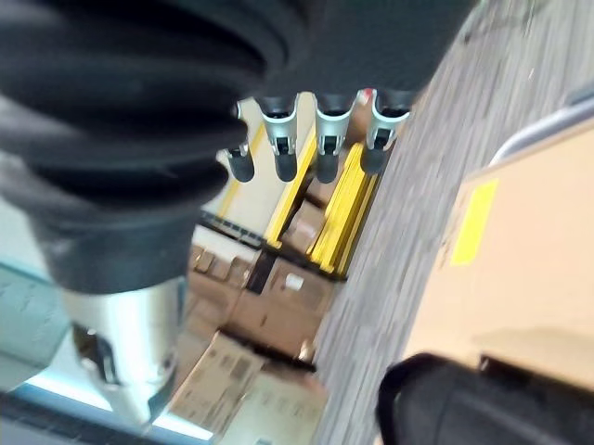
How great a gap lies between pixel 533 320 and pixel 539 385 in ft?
0.20

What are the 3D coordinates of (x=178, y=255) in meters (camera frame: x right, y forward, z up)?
(-0.027, 0.077, -0.005)

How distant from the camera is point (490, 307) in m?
0.32

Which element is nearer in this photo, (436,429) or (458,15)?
(458,15)

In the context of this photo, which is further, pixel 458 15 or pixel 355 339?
pixel 355 339

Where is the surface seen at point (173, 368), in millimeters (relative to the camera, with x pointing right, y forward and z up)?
(-44, 118, -53)

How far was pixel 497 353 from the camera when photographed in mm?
280

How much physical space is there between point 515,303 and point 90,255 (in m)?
0.36

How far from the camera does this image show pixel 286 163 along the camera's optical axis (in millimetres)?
189

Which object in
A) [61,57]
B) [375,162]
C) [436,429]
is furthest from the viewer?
[436,429]

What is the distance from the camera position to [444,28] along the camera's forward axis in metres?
0.07

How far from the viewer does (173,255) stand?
0.245 ft

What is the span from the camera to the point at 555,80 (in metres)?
1.08

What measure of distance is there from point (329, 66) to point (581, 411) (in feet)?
0.90

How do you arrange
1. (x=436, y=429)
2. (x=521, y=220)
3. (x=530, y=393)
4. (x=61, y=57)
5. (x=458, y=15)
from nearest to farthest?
1. (x=61, y=57)
2. (x=458, y=15)
3. (x=530, y=393)
4. (x=436, y=429)
5. (x=521, y=220)

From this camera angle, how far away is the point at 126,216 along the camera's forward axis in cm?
6.0

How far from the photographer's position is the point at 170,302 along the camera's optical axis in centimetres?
9.0

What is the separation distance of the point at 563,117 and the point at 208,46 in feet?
1.67

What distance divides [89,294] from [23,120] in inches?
1.60

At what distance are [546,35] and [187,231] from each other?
6.056ft

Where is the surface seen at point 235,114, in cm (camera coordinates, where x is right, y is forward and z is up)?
(-1.1, 6.8, 2.9)

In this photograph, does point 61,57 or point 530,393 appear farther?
point 530,393

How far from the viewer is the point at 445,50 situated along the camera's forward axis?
8.4 cm
